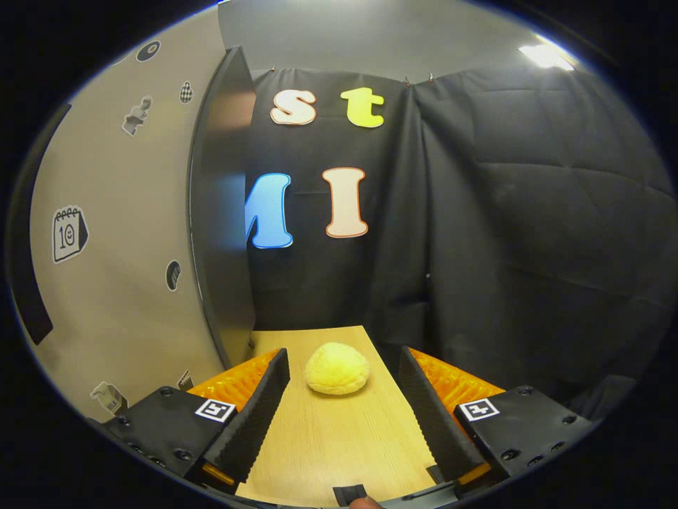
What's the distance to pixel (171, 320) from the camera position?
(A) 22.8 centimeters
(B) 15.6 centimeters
(A)
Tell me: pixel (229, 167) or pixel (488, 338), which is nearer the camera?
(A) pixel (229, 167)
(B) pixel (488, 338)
(A)
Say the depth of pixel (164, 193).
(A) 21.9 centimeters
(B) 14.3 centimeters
(A)
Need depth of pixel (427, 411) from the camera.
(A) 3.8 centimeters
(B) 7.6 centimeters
(B)
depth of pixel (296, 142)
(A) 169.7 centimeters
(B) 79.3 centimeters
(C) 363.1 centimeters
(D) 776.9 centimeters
(B)
